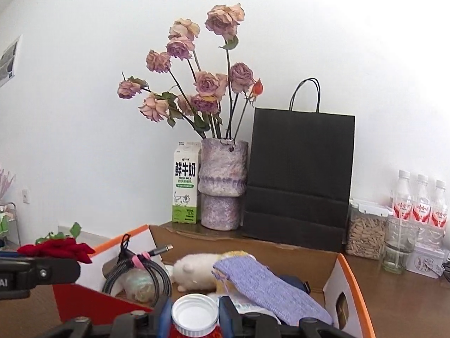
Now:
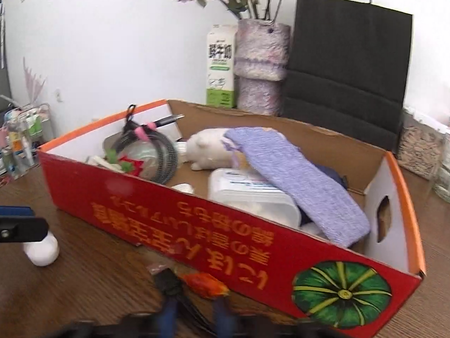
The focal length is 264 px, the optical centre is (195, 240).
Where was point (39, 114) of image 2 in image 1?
[6, 212]
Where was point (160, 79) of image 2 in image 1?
[126, 192]
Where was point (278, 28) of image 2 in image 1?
[238, 146]
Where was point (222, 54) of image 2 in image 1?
[187, 172]
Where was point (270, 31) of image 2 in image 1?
[231, 149]
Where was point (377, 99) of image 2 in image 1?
[325, 201]
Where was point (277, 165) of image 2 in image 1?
[257, 286]
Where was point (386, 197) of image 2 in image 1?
[342, 293]
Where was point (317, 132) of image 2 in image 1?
[280, 248]
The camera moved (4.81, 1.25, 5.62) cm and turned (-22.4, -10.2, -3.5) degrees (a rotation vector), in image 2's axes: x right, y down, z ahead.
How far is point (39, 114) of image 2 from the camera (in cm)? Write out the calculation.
Same point in image 1: (6, 212)
Lens distortion: too large to triangulate
Estimated depth: about 129.6 cm
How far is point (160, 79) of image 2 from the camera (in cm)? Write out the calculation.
Same point in image 1: (126, 192)
Lens distortion: too large to triangulate
Estimated depth: about 79.8 cm
